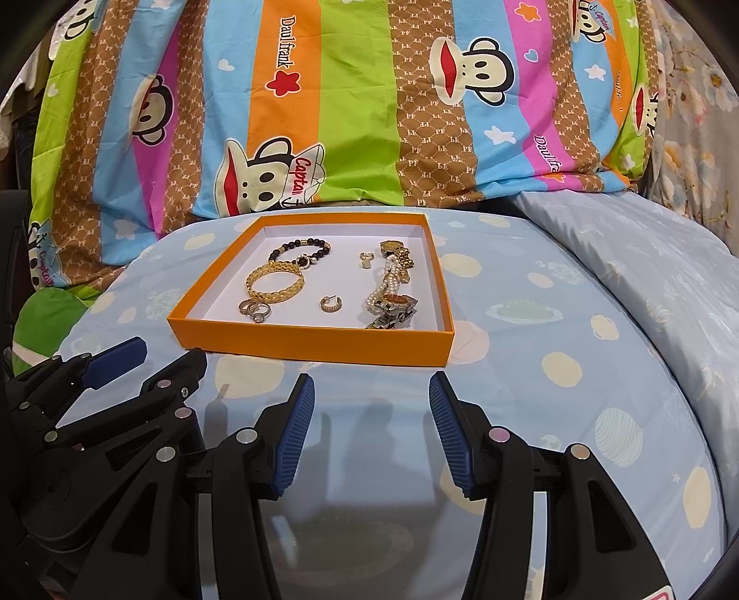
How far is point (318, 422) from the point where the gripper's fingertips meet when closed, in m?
0.050

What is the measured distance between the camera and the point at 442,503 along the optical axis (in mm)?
115

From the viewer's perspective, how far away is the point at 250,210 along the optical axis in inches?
18.39

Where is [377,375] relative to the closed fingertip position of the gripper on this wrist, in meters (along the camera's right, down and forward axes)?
(0.003, 0.006, 0.052)

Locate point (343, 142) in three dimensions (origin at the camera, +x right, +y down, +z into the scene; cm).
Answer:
(-5.0, -29.8, 44.5)

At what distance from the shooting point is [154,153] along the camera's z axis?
0.445m

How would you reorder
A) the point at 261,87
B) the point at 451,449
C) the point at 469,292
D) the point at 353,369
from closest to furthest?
the point at 451,449
the point at 353,369
the point at 469,292
the point at 261,87

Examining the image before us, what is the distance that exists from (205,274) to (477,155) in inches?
18.75

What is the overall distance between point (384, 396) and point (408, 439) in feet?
0.106

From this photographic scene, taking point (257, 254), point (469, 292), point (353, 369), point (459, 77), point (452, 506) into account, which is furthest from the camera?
point (459, 77)

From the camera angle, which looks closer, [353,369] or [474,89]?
[353,369]

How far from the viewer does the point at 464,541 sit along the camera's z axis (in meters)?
0.098

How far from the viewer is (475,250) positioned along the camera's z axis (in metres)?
0.320

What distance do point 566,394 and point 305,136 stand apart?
20.99 inches

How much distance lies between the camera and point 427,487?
124mm

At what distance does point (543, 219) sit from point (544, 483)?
426 millimetres

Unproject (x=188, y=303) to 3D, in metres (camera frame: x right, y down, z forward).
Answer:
(-0.153, -0.006, 0.206)

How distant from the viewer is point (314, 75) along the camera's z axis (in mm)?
416

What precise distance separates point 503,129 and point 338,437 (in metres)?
0.601

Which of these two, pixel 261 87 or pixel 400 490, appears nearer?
pixel 400 490

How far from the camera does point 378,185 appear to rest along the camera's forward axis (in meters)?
0.464

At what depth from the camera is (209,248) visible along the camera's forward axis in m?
0.346

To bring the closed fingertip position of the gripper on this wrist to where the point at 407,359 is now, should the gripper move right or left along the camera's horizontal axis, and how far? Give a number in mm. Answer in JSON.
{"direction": "right", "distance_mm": 22}

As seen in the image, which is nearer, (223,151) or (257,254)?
(257,254)

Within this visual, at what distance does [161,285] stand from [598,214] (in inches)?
25.68

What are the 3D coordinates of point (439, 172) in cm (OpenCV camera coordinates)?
(11.8, -24.1, 45.0)

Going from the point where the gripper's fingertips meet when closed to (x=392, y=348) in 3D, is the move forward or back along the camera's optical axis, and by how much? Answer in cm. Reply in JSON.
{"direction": "forward", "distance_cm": 4.7}
